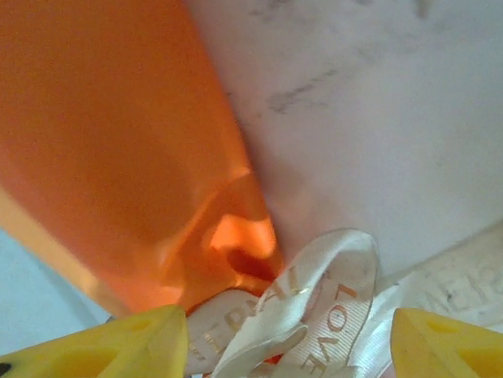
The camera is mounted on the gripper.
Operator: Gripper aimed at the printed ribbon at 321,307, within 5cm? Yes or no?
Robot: Yes
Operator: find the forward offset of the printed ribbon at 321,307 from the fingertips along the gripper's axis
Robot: 4.3cm
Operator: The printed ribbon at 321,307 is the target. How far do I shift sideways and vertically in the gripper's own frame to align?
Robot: 1.2cm right, then 3.4cm down
